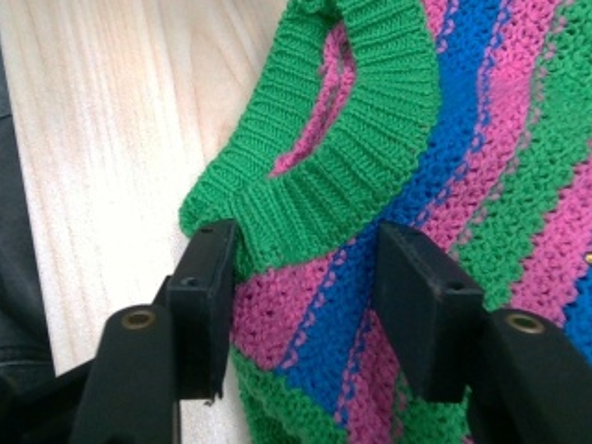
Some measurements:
<question>Which lies at a shorter distance from the camera: the surface at (431, 141) or the surface at (19, 313)?
a. the surface at (19, 313)
b. the surface at (431, 141)</question>
<answer>b</answer>
<question>In this picture, how far from the camera is the surface at (172, 278)?
a. 3.7 centimeters
b. 2.0 centimeters
c. 6.9 centimeters
d. 1.1 centimeters</question>
<answer>c</answer>
<question>which one closer to camera, the surface at (274, 197) or the surface at (87, 222)?
a. the surface at (87, 222)
b. the surface at (274, 197)</question>
<answer>b</answer>
<question>Find the distance between the surface at (554, 160) and the camera.
a. 11.3 centimeters
b. 4.6 centimeters
c. 7.2 centimeters</question>
<answer>a</answer>
<question>How far is the surface at (431, 141) away from the surface at (274, 197)?
a. 6.1 centimeters
b. 9.4 centimeters
c. 4.0 centimeters</question>
<answer>c</answer>
<question>depth from camera for the surface at (43, 363)
a. 9.1 centimeters
b. 4.2 centimeters
c. 19.8 centimeters
d. 42.9 centimeters</question>
<answer>c</answer>
